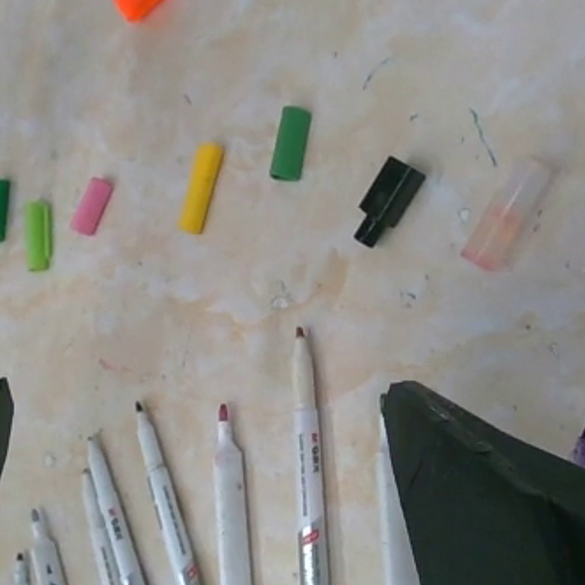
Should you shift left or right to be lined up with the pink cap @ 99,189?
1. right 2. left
2
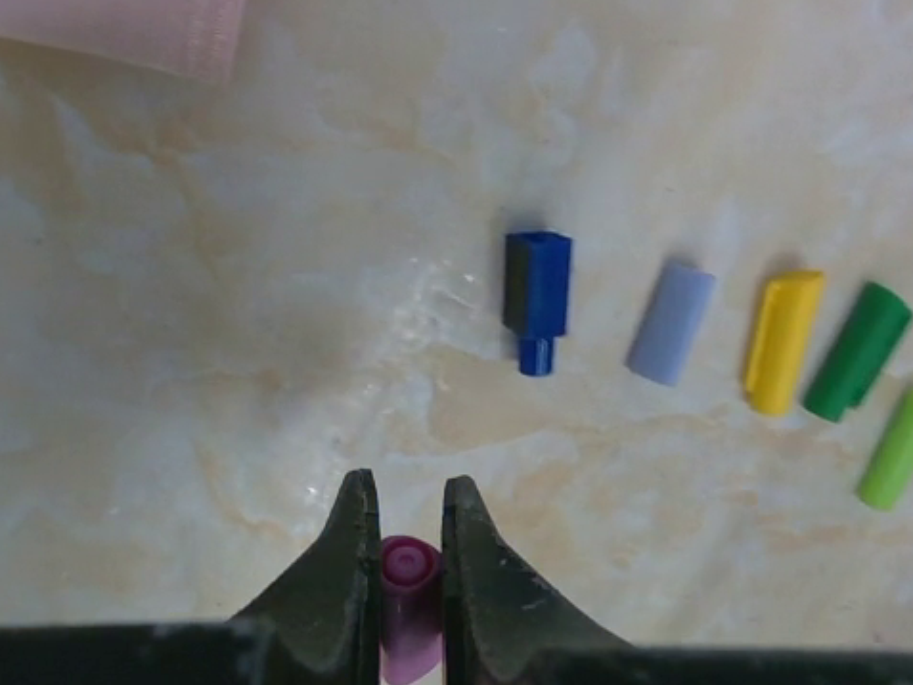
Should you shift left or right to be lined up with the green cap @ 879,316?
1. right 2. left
1
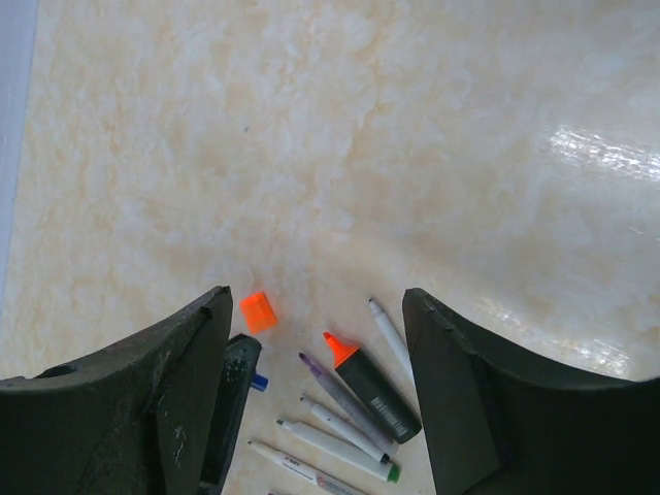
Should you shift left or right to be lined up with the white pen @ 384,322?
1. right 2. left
1
